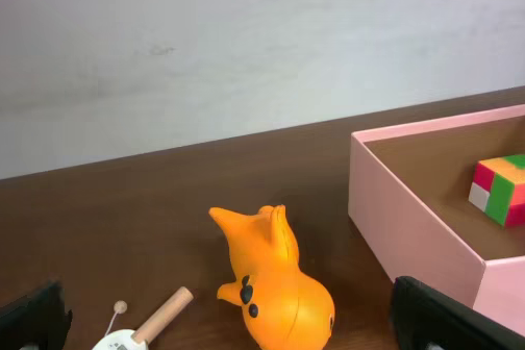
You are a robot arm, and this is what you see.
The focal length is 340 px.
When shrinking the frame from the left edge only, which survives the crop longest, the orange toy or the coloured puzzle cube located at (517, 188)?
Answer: the coloured puzzle cube
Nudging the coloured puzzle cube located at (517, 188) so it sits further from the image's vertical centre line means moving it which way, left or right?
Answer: right
